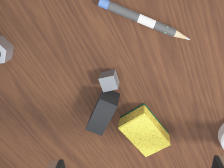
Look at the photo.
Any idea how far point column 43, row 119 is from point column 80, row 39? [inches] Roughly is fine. 7 in
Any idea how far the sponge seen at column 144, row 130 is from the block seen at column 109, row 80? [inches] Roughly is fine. 4 in
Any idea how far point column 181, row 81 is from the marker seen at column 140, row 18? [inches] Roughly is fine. 5 in
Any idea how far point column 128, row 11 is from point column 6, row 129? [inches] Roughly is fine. 13 in
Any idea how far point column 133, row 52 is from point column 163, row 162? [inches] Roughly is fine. 10 in
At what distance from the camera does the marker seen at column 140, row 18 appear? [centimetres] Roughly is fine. 28 cm
